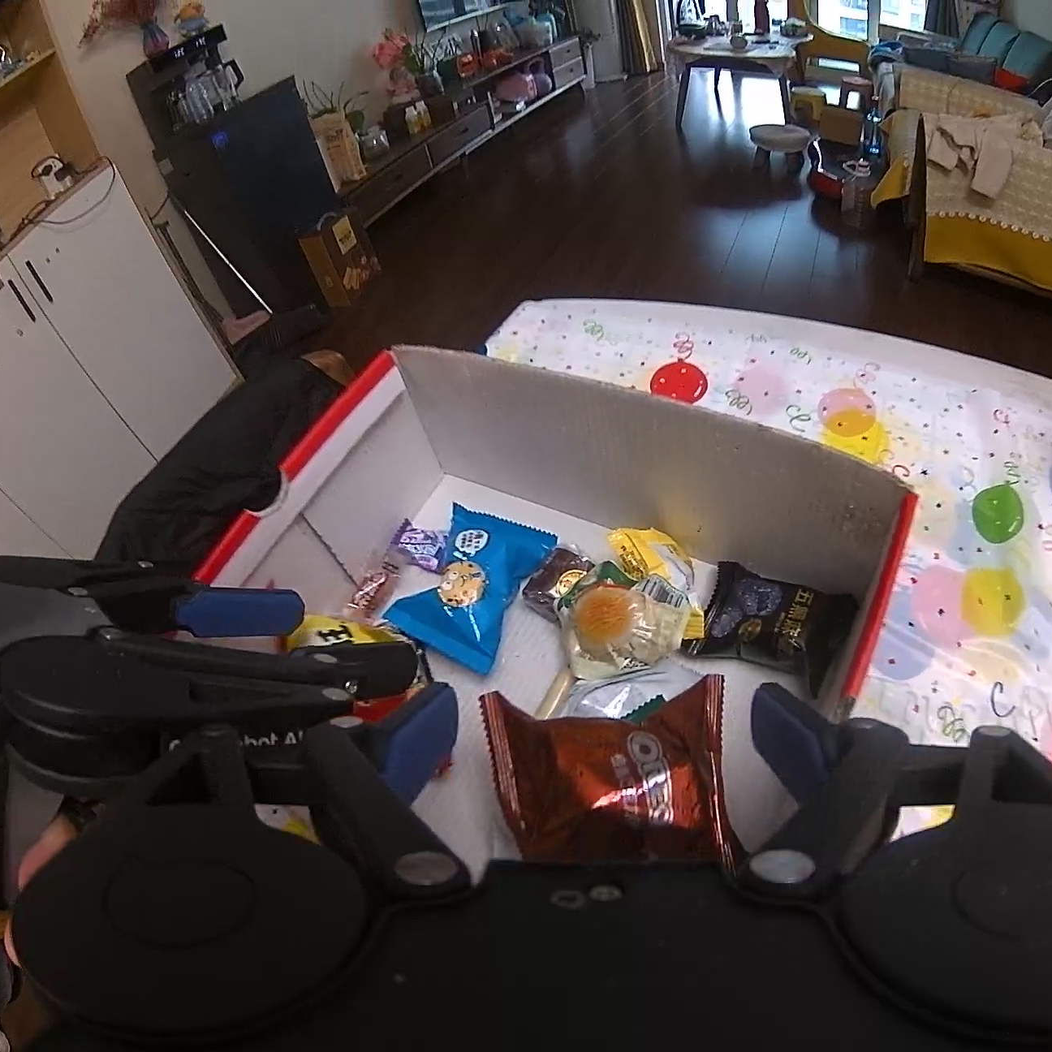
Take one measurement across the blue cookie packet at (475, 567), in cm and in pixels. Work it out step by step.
Real size: about 8.2 cm
Edges: (433, 649), (501, 518)
Apparent size = sqrt((501 - 433)^2 + (649 - 518)^2) = 148 px
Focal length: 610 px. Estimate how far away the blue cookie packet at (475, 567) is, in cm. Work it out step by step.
Distance = focal length * real size / apparent size = 610 * 8.2 / 148 = 33.8 cm
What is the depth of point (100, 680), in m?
0.093
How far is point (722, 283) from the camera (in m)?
1.733
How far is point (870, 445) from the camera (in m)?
0.367
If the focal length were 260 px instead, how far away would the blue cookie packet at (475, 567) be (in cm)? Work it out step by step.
Distance = focal length * real size / apparent size = 260 * 8.2 / 148 = 14.4 cm
